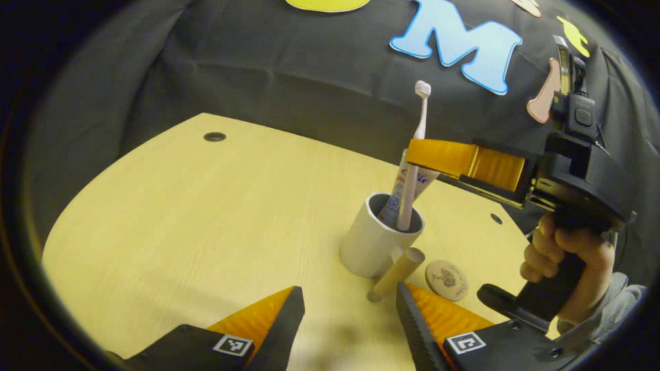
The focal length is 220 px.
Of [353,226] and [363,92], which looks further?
[363,92]

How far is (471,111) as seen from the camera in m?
0.486

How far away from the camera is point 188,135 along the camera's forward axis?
45.3 cm

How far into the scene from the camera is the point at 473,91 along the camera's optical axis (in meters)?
0.450

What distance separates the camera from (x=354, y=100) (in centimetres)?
52.8

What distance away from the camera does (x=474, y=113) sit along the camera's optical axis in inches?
19.15

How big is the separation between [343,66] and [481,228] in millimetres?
622

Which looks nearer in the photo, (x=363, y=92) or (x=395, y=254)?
(x=395, y=254)

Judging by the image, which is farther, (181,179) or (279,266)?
(181,179)

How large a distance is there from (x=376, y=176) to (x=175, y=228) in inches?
17.96

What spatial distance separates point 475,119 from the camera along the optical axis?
1.631ft

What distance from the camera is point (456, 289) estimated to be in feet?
0.925

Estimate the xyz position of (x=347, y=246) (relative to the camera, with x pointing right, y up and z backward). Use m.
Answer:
(0.022, -0.091, -0.273)

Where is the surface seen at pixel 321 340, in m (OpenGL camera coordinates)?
(-0.014, -0.189, -0.177)

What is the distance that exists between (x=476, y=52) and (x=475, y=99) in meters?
0.161

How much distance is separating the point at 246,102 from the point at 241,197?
38.9 cm

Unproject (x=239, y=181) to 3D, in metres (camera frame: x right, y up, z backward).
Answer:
(-0.163, 0.010, -0.367)

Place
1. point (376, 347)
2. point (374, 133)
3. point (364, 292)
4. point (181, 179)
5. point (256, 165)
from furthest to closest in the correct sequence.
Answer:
1. point (374, 133)
2. point (256, 165)
3. point (181, 179)
4. point (364, 292)
5. point (376, 347)

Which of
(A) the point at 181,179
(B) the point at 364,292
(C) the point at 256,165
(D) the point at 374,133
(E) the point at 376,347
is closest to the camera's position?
(E) the point at 376,347

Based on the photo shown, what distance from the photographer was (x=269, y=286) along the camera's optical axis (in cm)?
22.2

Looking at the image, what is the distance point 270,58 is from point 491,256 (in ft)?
2.655

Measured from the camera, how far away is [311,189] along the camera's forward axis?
411mm

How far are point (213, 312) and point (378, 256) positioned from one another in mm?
206
